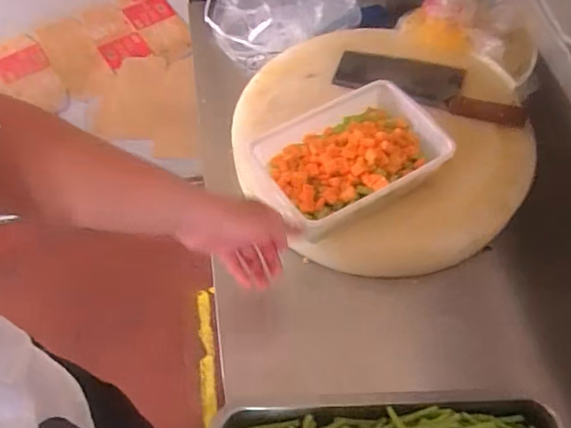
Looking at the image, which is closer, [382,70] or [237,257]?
[237,257]

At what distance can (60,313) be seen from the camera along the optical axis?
1560 millimetres

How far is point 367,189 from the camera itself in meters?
0.716

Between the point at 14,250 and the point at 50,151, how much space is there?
126.0cm

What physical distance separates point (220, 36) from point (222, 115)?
323 millimetres

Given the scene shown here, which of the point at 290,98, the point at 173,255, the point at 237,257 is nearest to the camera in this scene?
the point at 237,257

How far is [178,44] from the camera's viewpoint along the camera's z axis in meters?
2.145

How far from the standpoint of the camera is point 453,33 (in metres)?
0.927

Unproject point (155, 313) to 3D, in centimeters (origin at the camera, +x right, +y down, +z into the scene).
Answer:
(-39.4, 30.2, 161.2)

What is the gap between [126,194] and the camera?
0.527 metres

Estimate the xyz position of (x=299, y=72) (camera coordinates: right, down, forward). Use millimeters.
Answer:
(24, -245, 915)

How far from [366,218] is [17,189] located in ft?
1.477

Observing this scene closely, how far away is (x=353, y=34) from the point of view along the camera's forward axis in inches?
38.17

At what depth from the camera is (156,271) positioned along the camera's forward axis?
1.651 meters

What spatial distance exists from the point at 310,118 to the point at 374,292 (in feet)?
0.883

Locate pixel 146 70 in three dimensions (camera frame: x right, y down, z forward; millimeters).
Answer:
(-566, -585, 2165)

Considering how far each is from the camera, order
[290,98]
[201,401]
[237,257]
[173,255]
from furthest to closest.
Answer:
[173,255] > [201,401] > [290,98] > [237,257]

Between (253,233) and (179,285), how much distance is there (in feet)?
3.660

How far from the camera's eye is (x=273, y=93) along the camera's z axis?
897 millimetres

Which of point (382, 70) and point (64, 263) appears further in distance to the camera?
point (64, 263)

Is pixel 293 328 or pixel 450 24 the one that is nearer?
pixel 293 328

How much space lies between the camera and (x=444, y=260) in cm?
75.4

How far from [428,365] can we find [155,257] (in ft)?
3.651
